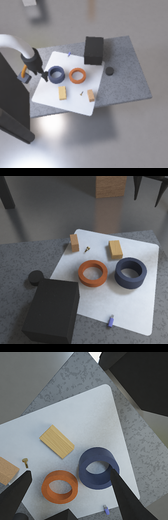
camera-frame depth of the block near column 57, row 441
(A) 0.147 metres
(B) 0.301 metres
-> B
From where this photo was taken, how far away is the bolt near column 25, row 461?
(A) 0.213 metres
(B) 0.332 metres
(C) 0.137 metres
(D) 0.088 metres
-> B
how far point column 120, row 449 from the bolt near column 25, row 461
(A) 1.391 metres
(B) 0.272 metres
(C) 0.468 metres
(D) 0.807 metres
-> B
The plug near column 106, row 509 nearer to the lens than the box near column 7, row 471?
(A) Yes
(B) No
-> B
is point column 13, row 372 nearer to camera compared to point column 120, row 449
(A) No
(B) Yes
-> A
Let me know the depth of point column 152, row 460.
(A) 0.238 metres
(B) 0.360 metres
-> B
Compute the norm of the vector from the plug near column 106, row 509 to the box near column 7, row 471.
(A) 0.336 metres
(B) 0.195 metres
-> A
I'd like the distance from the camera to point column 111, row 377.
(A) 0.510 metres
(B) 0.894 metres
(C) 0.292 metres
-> B
